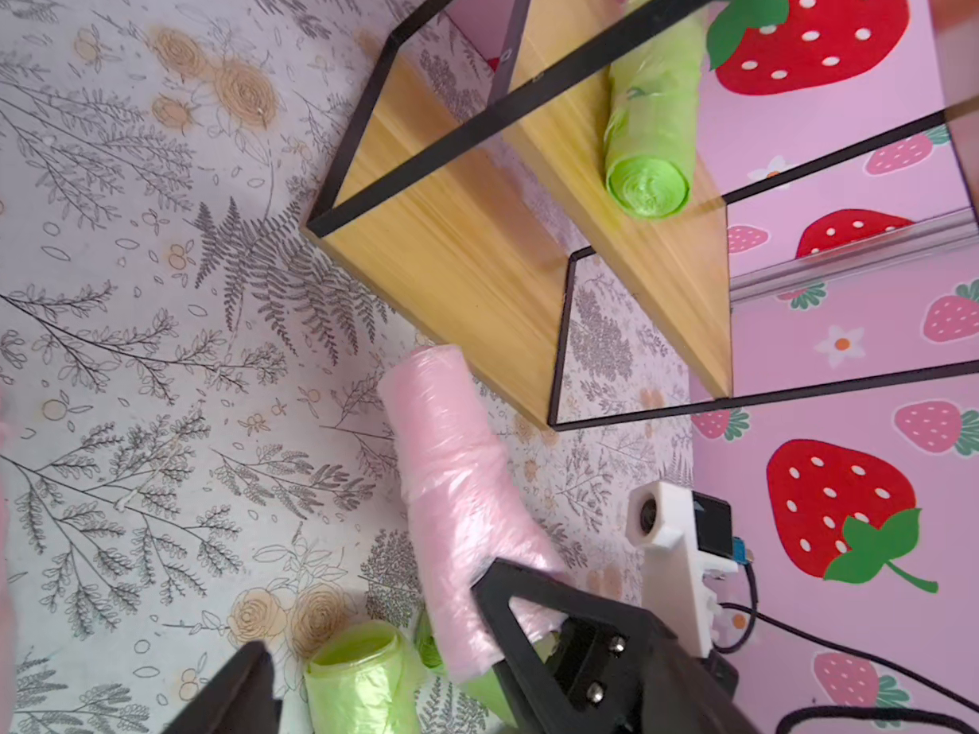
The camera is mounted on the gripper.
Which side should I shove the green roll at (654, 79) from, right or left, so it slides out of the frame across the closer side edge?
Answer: left
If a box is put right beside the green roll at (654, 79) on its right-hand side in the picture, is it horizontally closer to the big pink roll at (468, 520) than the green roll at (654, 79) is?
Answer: no
